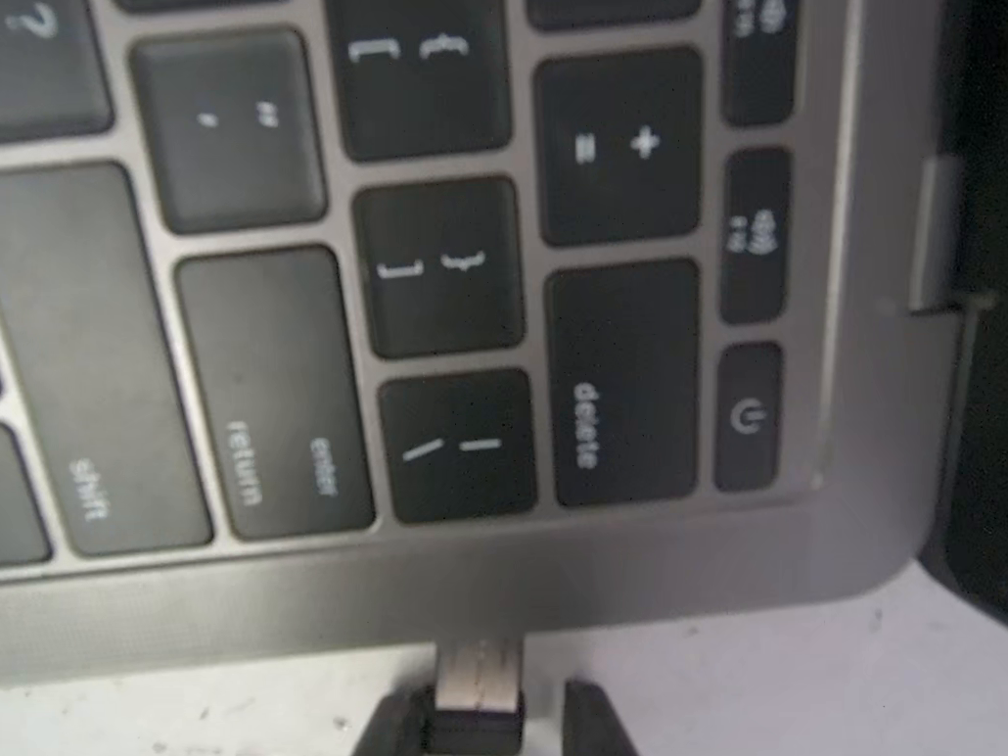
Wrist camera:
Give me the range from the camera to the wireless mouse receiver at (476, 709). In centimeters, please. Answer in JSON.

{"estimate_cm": 9.3}

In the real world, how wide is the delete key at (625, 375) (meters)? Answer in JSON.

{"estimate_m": 0.017}

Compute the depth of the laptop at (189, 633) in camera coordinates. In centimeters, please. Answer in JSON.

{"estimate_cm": 8.6}

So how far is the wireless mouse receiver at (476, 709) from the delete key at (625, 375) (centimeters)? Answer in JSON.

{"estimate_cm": 5.1}

